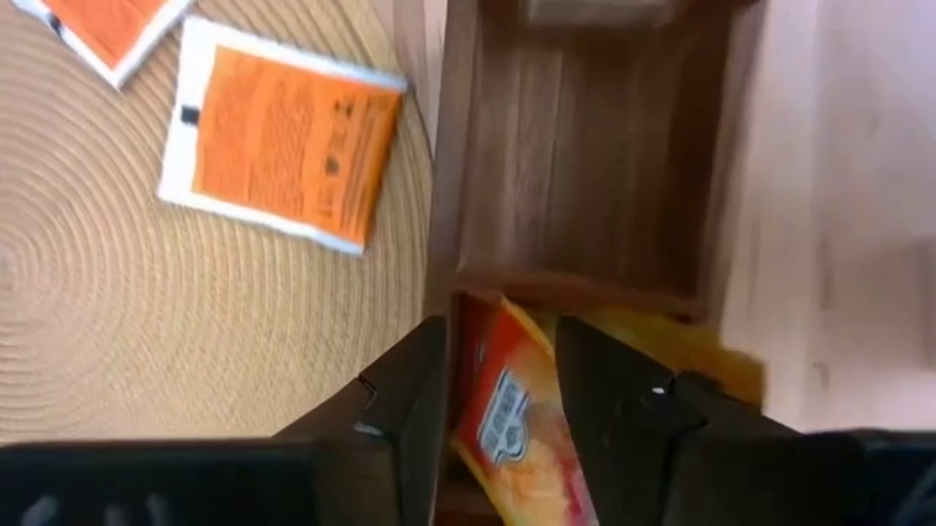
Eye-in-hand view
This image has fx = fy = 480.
Suppose the image is rotated 180 degrees. Which of the orange-red packet located at x=489, y=443 or the orange-edged tea packet located at x=284, y=114 would end up nearer the bottom edge?
Options: the orange-edged tea packet | the orange-red packet
the orange-edged tea packet

Numbering the items starting from the image's right edge, which gets number 1, the orange-edged tea packet located at x=284, y=114 or the orange-red packet located at x=489, y=443?
Options: the orange-edged tea packet | the orange-red packet
the orange-red packet

Suppose the orange-edged tea packet located at x=284, y=114 was accidentally set down in the orange-red packet located at x=489, y=443's spot. To return it, should it go left or right in this view?
Options: left | right
left

With y measured downward from the top of the image, whose center has the higher y number, the orange-edged tea packet located at x=284, y=114 or the orange-red packet located at x=489, y=443?
Options: the orange-red packet | the orange-edged tea packet
the orange-red packet

